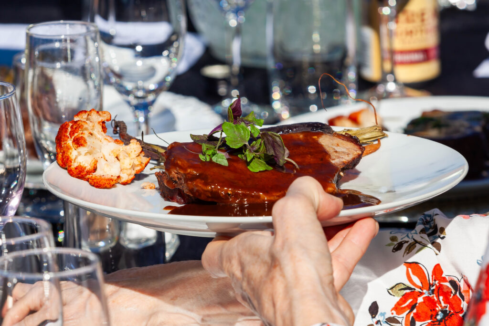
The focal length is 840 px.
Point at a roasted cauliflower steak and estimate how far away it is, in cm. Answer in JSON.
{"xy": [97, 151], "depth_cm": 60.1}
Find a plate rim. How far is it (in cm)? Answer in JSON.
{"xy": [250, 220], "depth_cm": 50.5}
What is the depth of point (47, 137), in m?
0.688
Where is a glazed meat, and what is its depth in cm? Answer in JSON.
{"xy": [261, 184], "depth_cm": 54.3}
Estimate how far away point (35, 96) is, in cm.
68.2
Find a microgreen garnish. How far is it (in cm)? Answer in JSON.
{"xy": [243, 141], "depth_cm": 56.4}
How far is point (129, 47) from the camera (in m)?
0.824
